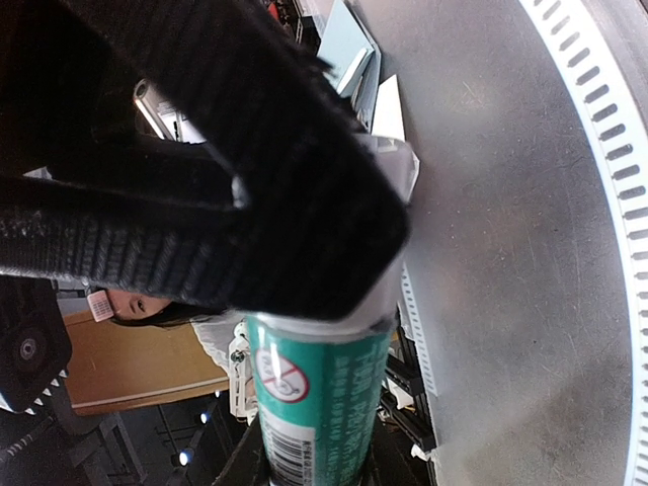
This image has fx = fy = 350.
- distance from camera to point (183,365): 228 centimetres
- depth excess of point (154,444) over point (468,172): 361 centimetres
- farther from lens, point (555,375) or point (68,454): point (68,454)
- straight-line distance point (183,365) to point (68,454): 189 centimetres
- estimated depth of point (489,182): 25 centimetres
- point (541,262) range from camera: 21 centimetres
- 3D dist point (489,182) to point (154,444): 516 centimetres
